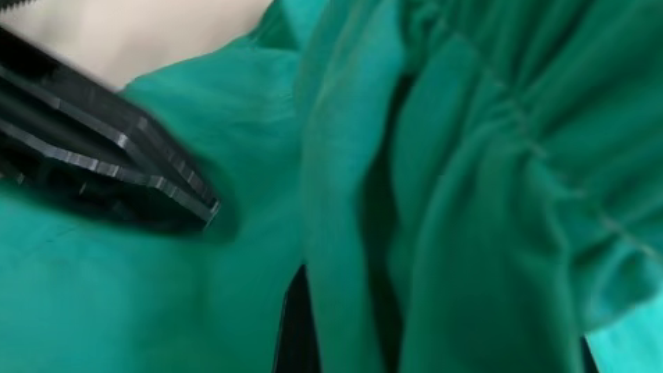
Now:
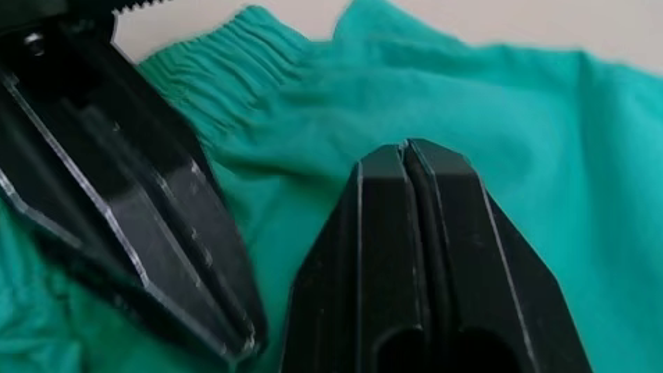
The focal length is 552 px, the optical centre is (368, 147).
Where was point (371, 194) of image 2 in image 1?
on the gripper
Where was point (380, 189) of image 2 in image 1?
on the gripper
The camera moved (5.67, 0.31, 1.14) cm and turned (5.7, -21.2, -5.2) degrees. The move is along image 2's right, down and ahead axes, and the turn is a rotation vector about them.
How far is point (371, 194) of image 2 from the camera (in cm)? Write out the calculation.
In image 1: it moves with the camera, so can't triangulate
Depth ≈ 7.3 cm
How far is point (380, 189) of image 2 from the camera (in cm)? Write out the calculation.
In image 1: it moves with the camera, so can't triangulate
Depth ≈ 7.3 cm
